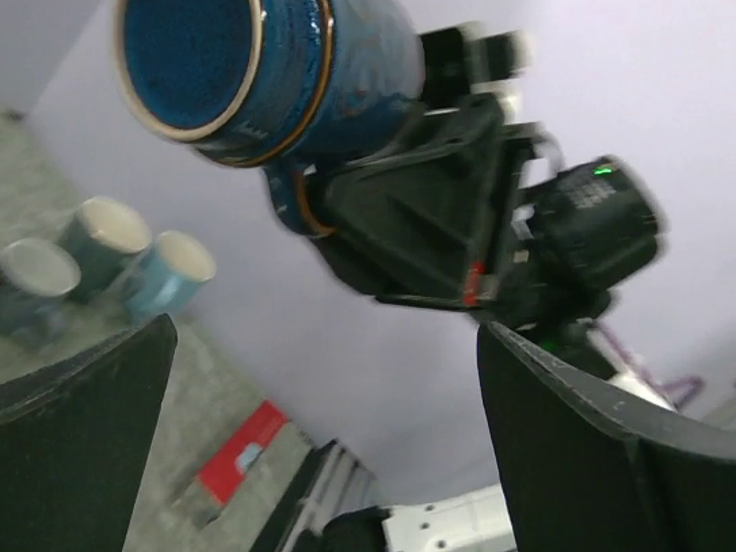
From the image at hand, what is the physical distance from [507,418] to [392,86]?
0.353ft

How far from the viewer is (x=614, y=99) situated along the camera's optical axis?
681mm

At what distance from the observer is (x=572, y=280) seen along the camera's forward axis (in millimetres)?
312

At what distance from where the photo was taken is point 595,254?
299mm

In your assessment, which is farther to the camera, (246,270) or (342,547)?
(246,270)

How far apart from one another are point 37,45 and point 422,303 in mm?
781

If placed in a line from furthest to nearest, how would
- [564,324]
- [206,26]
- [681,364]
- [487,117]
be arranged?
[681,364], [564,324], [487,117], [206,26]

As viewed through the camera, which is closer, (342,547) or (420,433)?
(342,547)

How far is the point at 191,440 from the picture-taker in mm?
621

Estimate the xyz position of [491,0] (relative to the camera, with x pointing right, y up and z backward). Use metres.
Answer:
(0.157, 0.352, -0.675)

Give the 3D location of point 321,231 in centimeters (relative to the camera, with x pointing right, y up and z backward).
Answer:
(-1.7, 1.6, -19.1)

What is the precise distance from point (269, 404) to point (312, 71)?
616 millimetres

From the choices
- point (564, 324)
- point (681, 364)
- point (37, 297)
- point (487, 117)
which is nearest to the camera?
point (487, 117)

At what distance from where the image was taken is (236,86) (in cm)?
12.1

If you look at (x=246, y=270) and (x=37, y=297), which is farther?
(x=246, y=270)

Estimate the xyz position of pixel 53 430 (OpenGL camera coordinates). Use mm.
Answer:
(-53, -26, -87)

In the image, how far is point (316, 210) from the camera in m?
0.180

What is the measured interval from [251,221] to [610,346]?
1.809ft

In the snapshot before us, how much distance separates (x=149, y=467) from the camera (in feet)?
1.802

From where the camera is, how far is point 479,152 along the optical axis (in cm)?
23.6

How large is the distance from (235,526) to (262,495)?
0.067 meters

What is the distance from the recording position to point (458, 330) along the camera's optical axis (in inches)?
29.99

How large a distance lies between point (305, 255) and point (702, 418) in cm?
60.3
